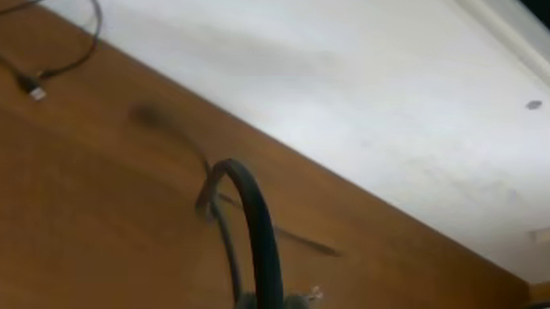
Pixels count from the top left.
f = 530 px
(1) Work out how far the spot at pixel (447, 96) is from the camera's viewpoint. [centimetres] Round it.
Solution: ~70 centimetres
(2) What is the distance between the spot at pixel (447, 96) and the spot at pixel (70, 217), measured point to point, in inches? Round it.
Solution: ~19 inches
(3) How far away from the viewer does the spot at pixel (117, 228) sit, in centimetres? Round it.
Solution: ~62 centimetres
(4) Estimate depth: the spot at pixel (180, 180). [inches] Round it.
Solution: ~27 inches
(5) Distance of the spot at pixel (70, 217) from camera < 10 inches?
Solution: no
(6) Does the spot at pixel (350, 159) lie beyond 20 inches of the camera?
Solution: yes
